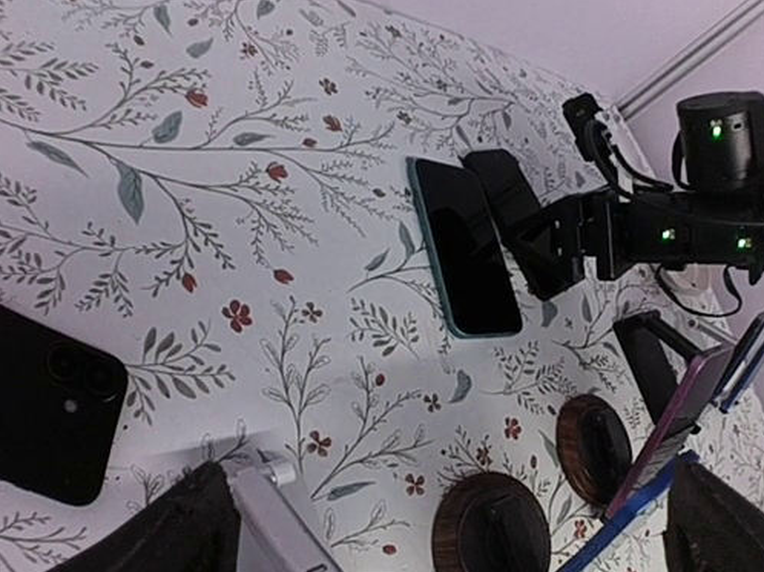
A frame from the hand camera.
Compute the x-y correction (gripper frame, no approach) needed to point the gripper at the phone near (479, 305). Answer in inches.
It's 0.8 inches right and 4.7 inches down.

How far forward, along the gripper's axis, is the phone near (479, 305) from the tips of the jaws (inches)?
That'd be 9.9 inches.

